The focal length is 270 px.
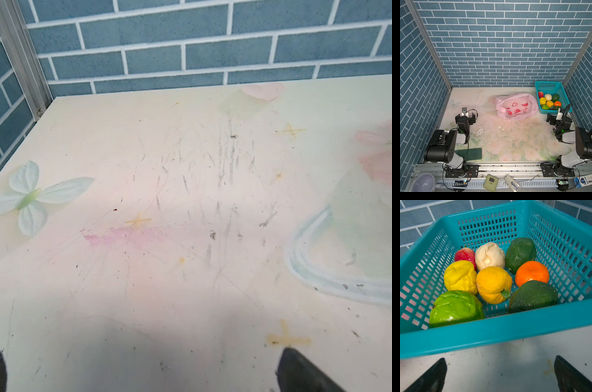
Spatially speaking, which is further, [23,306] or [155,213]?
[155,213]

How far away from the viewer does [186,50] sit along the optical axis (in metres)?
0.39

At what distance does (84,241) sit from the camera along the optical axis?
222mm

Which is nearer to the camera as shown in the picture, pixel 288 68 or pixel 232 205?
pixel 232 205

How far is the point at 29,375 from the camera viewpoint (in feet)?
0.50

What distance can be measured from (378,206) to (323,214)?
44 millimetres

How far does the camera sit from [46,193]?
0.26m

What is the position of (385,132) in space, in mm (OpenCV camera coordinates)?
(187, -61, 328)

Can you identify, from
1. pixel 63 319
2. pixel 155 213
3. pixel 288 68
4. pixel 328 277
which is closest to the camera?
pixel 63 319

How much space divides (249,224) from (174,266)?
72 millimetres

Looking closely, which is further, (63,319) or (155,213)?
(155,213)

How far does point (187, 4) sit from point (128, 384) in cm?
38.8

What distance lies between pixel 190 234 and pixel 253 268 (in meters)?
0.05

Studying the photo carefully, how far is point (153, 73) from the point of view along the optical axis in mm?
412

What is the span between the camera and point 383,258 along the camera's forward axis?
0.22 m

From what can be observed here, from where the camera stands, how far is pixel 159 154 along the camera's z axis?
305 millimetres

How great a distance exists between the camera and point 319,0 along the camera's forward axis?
1.206 feet

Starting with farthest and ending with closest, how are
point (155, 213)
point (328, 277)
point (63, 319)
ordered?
point (155, 213)
point (328, 277)
point (63, 319)

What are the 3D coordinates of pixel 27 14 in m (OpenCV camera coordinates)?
(-0.230, -0.233, 0.340)

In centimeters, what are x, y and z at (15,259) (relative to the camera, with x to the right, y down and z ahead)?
(-15.3, 5.1, 20.8)

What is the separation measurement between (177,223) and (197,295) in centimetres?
6.2

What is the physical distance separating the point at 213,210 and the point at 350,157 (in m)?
0.14

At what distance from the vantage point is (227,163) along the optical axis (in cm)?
29.1
